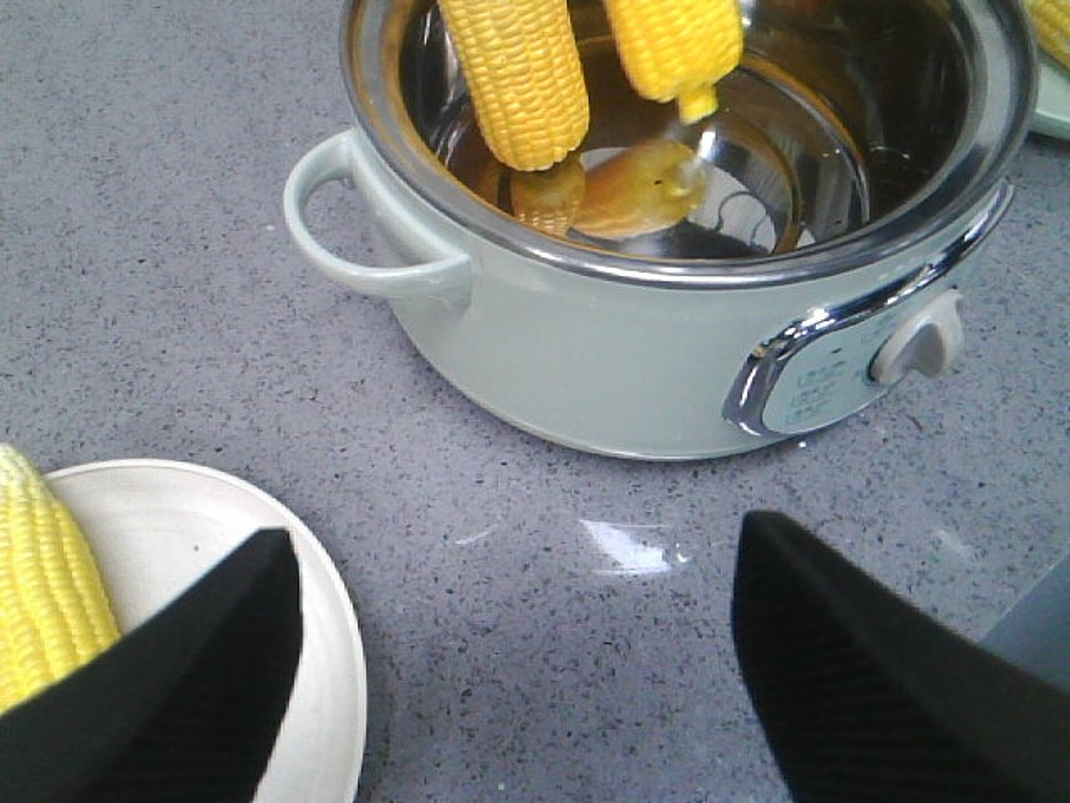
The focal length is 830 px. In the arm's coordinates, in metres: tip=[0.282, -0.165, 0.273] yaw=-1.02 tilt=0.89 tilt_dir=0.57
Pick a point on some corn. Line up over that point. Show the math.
Corn: pixel (519, 54)
Where the gripper would land: (520, 732)
Error right in the picture ≈ 0.002 m
Error up in the picture ≈ 0.227 m
Picture right, in the arm's axes = (cos(yaw), sin(yaw)) = (cos(-1.02), sin(-1.02)) = (0.523, -0.852)
Picture up, in the arm's axes = (-sin(yaw), cos(yaw)) = (0.852, 0.523)
Move = error right × picture right + error up × picture up = 0.002 × (0.523, -0.852) + 0.227 × (0.852, 0.523) = (0.194, 0.117) m
Goal = tip + move = (0.282, -0.165) + (0.194, 0.117) = (0.476, -0.048) m
Distance to move = √(0.194² + 0.117²) = 0.227 m
Lined up before the move (within 0.02 m)? 0.227 ≥ 0.02, so no
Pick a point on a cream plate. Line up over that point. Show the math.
Cream plate: pixel (161, 519)
Where the gripper would land: (520, 732)
Error right in the picture ≈ -0.141 m
Error up in the picture ≈ 0.077 m
Picture right, in the arm's axes = (cos(yaw), sin(yaw)) = (cos(-1.02), sin(-1.02)) = (0.523, -0.852)
Picture up, in the arm's axes = (-sin(yaw), cos(yaw)) = (0.852, 0.523)
Move = error right × picture right + error up × picture up = -0.141 × (0.523, -0.852) + 0.077 × (0.852, 0.523) = (-0.008, 0.160) m
Goal = tip + move = (0.282, -0.165) + (-0.008, 0.160) = (0.274, -0.005) m
Distance to move = √((-0.008)² + 0.160²) = 0.160 m
Lined up before the move (within 0.02 m)? 0.160 ≥ 0.02, so no
